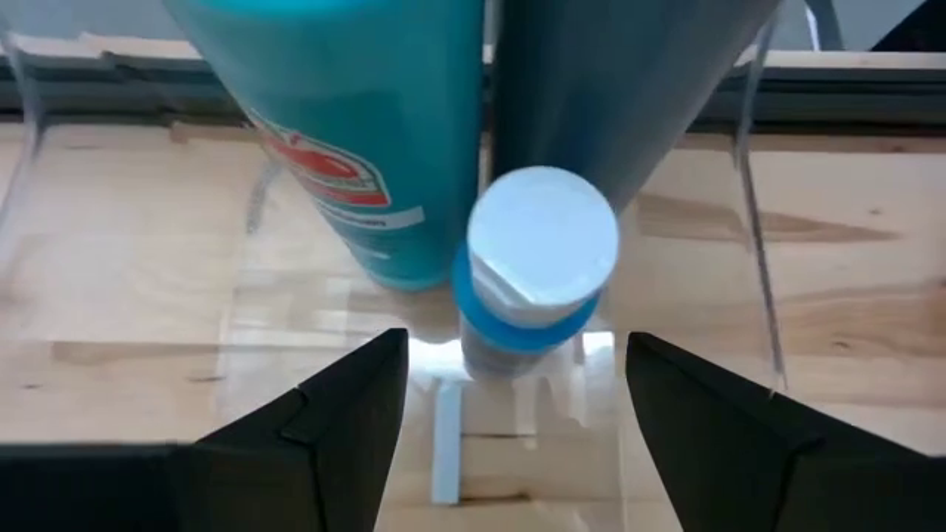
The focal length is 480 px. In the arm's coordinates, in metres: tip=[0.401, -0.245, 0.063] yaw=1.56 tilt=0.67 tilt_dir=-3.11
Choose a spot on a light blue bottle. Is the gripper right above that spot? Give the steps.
Light blue bottle: at (348, 133)
Spot straight below the gripper: (519, 349)
Offset right in the picture ~ -0.030 m
Offset up in the picture ~ 0.031 m
Picture right, in the arm's axes = (cos(yaw), sin(yaw)) = (cos(1.56), sin(1.56)) = (0.011, 1.000)
Picture up, in the arm's axes = (-sin(yaw), cos(yaw)) = (-1.000, 0.011)
Move = offset right * picture right + offset up * picture up = -0.030 * (0.011, 1.000) + 0.031 * (-1.000, 0.011) = (-0.031, -0.030) m
Goal = tip + move = (0.401, -0.245) + (-0.031, -0.030) = (0.370, -0.275) m
Distance to move = sqrt((-0.031)**2 + (-0.030)**2) = 0.043 m
Lined up (within 0.02 m)? 0.043 >= 0.02, so no
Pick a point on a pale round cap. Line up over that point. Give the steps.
Pale round cap: at (540, 266)
Spot straight below the gripper: (519, 349)
Offset right in the picture ~ 0.002 m
Offset up in the picture ~ 0.009 m
Picture right, in the arm's axes = (cos(yaw), sin(yaw)) = (cos(1.56), sin(1.56)) = (0.011, 1.000)
Picture up, in the arm's axes = (-sin(yaw), cos(yaw)) = (-1.000, 0.011)
Move = offset right * picture right + offset up * picture up = 0.002 * (0.011, 1.000) + 0.009 * (-1.000, 0.011) = (-0.009, 0.002) m
Goal = tip + move = (0.401, -0.245) + (-0.009, 0.002) = (0.392, -0.243) m
Distance to move = sqrt((-0.009)**2 + 0.002**2) = 0.009 m
Lined up before the move (within 0.02 m)? 0.009 < 0.02, so yes
